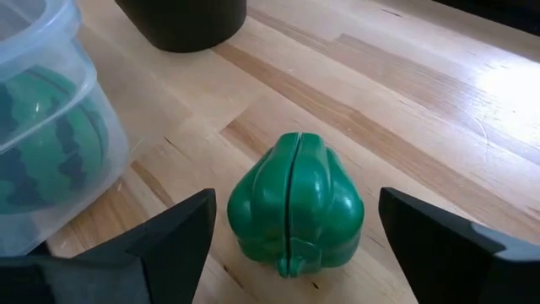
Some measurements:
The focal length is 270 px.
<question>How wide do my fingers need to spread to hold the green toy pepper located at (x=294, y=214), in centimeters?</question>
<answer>4.8 centimeters</answer>
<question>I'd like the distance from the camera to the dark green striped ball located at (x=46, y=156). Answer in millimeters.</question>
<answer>97 millimeters</answer>
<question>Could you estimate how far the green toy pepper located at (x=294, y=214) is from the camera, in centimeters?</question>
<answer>8.4 centimeters</answer>
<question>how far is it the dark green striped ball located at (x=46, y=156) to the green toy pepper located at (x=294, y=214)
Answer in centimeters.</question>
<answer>9.1 centimeters</answer>
